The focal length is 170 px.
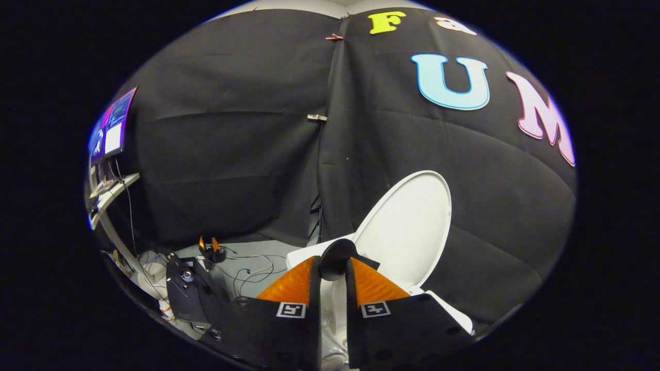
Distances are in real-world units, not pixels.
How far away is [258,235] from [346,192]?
730mm

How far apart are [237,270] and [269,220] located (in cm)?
46.4

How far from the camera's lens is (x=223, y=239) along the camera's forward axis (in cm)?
96.3

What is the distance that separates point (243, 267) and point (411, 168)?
1.176 m

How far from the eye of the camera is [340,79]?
81.7cm

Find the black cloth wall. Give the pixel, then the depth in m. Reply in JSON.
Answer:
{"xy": [221, 155], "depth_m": 0.726}

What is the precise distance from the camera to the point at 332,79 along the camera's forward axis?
0.825m

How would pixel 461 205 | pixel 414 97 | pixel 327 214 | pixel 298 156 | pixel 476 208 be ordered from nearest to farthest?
pixel 476 208 < pixel 461 205 < pixel 414 97 < pixel 298 156 < pixel 327 214

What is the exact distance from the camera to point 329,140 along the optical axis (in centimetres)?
97.0

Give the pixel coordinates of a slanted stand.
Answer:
(111, 198)

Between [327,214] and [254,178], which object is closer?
[254,178]

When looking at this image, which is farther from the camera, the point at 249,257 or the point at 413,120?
the point at 249,257

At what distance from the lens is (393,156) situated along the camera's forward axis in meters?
0.724

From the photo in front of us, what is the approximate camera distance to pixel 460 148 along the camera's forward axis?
0.473 metres

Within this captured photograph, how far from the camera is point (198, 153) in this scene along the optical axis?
64.4 centimetres

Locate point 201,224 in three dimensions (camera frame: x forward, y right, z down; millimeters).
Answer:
(809, -834, 232)

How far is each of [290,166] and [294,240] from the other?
60.9cm

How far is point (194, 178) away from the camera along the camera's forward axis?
2.232 ft

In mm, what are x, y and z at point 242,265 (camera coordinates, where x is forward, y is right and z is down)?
(911, -612, 562)
